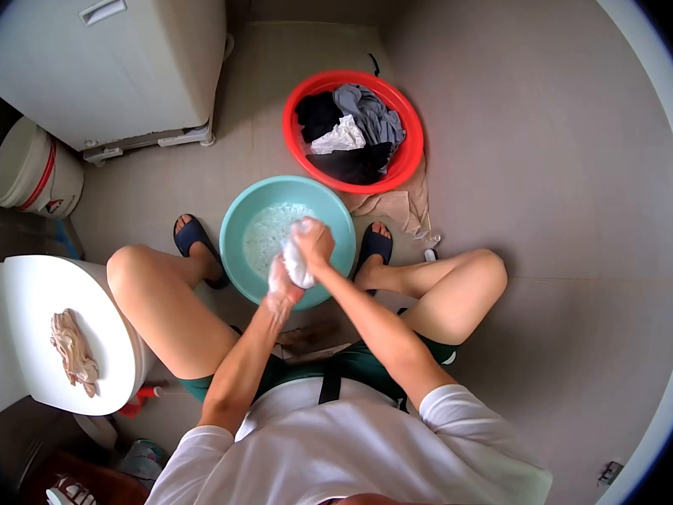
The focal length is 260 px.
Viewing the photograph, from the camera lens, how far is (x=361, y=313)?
0.412m

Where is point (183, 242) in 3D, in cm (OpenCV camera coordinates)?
(-46.2, -2.7, 68.7)

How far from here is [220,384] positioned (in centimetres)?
33.9

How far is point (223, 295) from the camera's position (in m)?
0.820

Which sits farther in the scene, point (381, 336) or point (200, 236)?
point (200, 236)

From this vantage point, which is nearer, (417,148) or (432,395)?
(432,395)

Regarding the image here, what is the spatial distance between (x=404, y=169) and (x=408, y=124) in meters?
0.170

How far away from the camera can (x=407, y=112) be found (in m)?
0.754

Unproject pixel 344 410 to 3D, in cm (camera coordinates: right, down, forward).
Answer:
(1.4, 22.5, 32.0)

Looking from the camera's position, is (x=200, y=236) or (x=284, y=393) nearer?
(x=284, y=393)

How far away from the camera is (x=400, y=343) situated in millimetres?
355

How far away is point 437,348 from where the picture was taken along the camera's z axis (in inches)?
18.44

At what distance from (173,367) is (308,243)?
0.331 m

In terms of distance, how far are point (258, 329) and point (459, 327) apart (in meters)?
0.352

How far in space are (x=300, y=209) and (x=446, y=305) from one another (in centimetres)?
54.3

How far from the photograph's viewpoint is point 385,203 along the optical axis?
84.3 centimetres

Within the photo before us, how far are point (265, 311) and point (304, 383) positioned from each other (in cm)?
14.5

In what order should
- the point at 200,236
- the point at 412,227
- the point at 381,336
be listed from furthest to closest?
the point at 412,227 > the point at 200,236 > the point at 381,336

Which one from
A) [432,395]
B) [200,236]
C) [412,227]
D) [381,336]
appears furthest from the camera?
[412,227]

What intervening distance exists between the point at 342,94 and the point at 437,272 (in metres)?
0.618

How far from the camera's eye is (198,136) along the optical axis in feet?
2.169

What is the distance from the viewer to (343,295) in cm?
43.7

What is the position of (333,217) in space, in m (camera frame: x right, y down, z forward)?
(-0.008, -0.102, 0.752)
